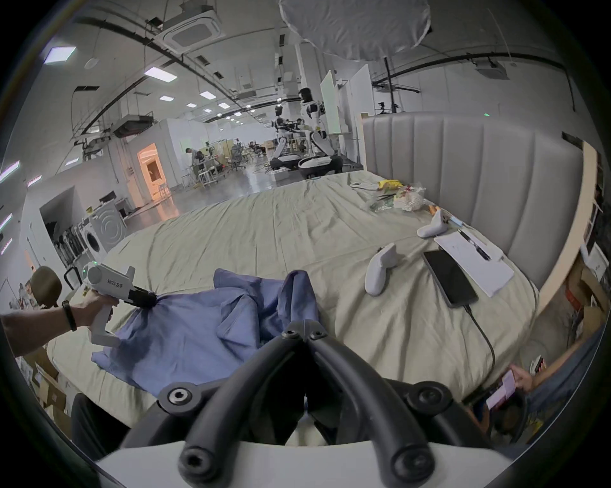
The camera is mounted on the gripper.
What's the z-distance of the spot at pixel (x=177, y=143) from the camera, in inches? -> 199.3 inches
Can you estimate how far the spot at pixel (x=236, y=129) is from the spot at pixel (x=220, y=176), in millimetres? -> 2406 millimetres
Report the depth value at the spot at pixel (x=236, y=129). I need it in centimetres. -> 588.4 centimetres
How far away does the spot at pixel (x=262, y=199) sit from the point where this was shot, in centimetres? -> 90.5 centimetres
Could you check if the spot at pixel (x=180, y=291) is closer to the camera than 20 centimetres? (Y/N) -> N
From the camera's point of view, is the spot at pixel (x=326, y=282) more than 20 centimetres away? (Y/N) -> Y
